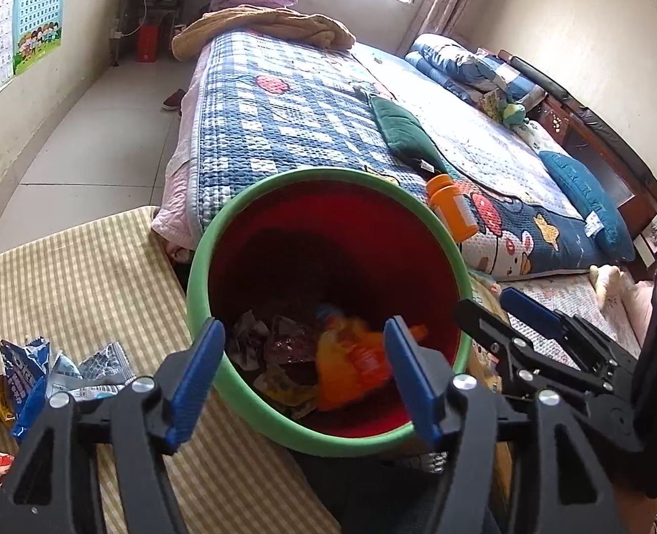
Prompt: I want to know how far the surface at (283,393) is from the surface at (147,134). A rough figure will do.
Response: 127 cm.

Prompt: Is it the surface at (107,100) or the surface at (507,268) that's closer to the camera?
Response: The surface at (507,268).

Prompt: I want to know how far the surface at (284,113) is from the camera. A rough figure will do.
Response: 51 cm.

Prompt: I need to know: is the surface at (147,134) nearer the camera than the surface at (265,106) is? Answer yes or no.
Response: No.

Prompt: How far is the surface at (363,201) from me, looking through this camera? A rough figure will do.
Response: 31 cm.

